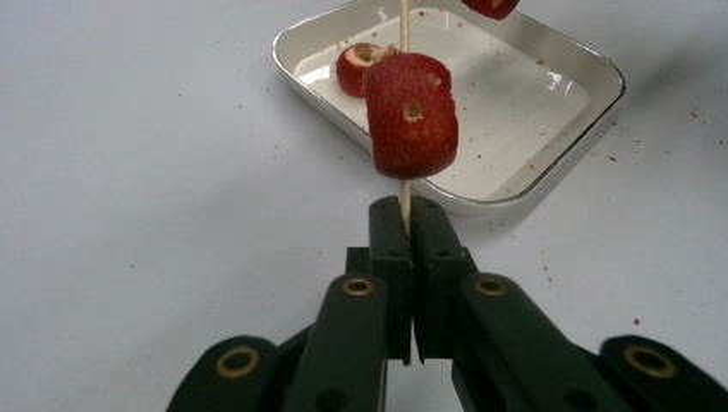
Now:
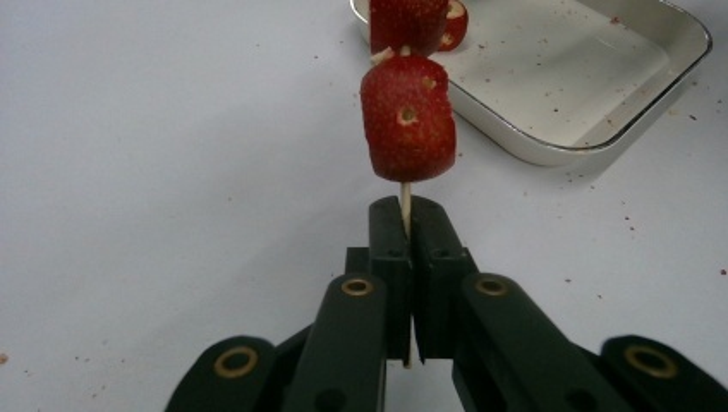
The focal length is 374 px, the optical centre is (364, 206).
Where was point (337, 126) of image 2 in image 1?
[255, 180]
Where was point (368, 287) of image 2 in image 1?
on the gripper
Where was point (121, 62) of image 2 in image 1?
[28, 117]
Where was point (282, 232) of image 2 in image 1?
[185, 302]
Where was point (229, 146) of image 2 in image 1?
[137, 207]
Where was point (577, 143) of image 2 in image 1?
[499, 191]
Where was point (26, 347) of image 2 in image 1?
out of view
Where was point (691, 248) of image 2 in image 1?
[606, 297]
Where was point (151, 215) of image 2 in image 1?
[42, 289]
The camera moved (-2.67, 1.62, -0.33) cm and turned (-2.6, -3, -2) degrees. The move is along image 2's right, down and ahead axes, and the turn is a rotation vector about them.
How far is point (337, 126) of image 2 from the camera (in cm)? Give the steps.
Same point in image 1: (255, 180)
Lens distortion: small
Without the rotation = (255, 180) rotated by (2.6, 3, 2) degrees = (277, 160)
Shift in x = 277 - 337 = -60 px
Pixels from centre = 277 - 364 = -87 px
Depth = (focal length * move right - pixels from centre * move ahead) / shift = (374 * (-2.67) - (-87) * (-0.33)) / (-60) = (-998.58 - 28.71) / (-60) = -1027.29 / (-60) = 17.1 cm
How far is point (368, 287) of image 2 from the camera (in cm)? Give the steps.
Same point in image 1: it moves with the camera, so can't triangulate
Estimated depth ~ 6.9 cm
